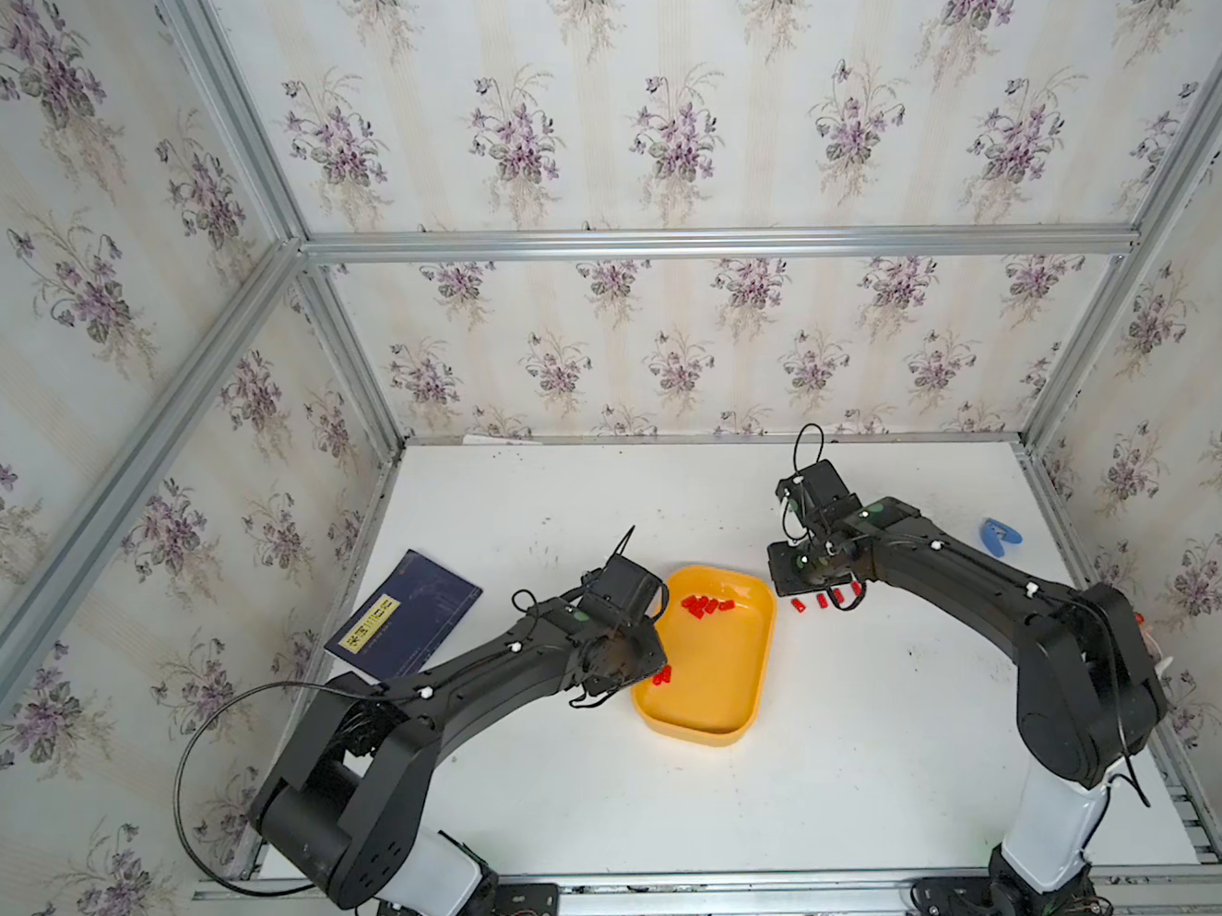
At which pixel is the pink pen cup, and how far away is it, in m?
(1150, 642), 0.851 m
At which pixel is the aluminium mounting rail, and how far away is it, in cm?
(1178, 915), 76.9 cm
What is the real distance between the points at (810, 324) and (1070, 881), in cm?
82.0
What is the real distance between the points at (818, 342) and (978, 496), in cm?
38.0
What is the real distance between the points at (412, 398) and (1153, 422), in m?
1.195
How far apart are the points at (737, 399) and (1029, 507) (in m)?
0.533
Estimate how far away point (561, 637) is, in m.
0.612
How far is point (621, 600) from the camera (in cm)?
69.6
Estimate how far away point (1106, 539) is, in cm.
110.0
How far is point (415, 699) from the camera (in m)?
0.477
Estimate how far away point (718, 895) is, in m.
0.770
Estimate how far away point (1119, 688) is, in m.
0.513
